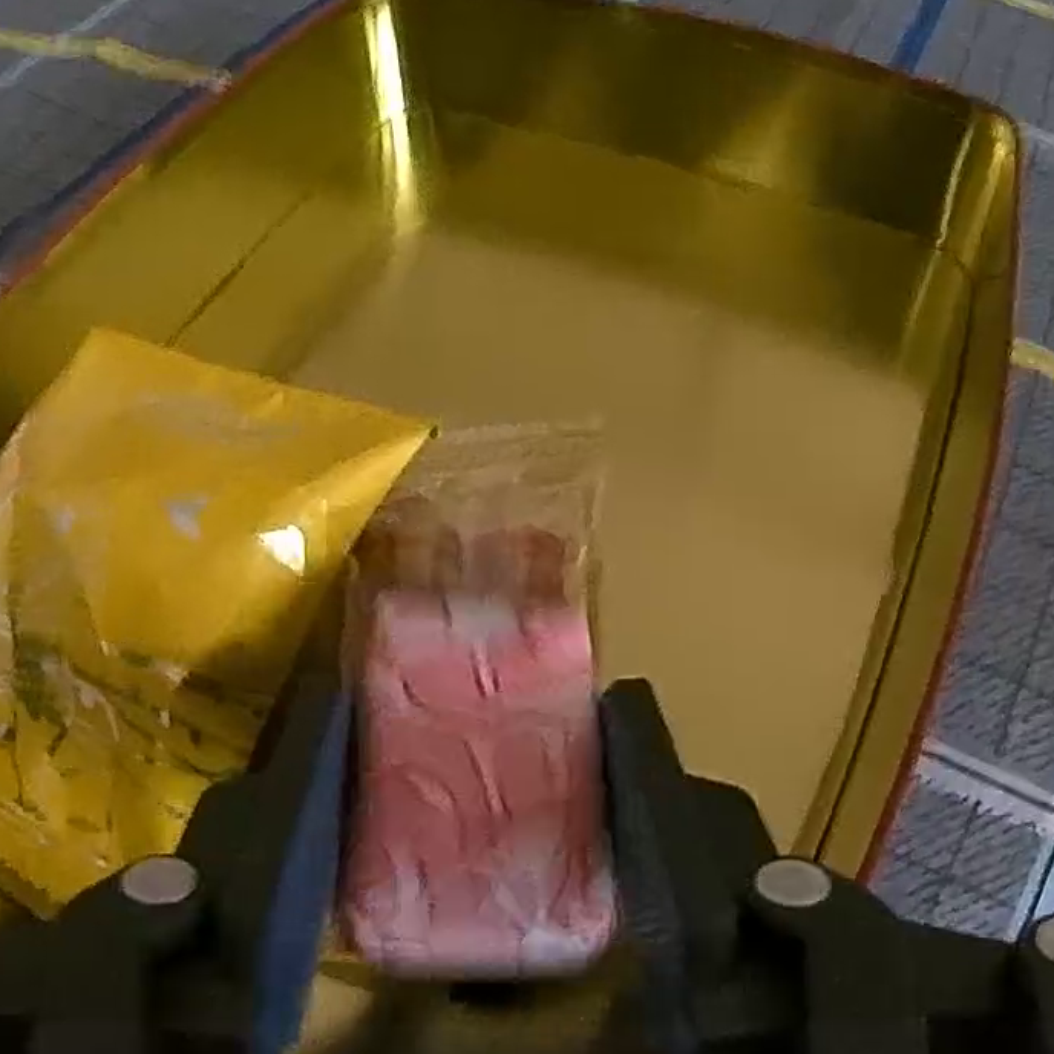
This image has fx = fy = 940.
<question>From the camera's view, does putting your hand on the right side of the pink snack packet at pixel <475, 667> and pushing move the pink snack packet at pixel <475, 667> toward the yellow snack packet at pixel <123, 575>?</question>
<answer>yes</answer>
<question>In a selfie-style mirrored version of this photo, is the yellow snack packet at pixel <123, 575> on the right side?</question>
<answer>yes</answer>
